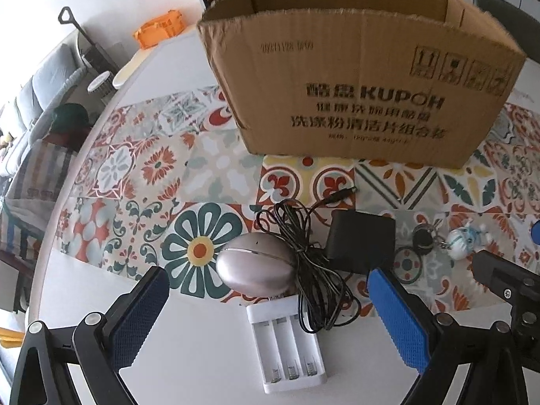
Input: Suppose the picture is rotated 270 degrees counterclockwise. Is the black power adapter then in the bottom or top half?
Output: bottom
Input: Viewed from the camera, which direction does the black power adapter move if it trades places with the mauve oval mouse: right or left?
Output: left
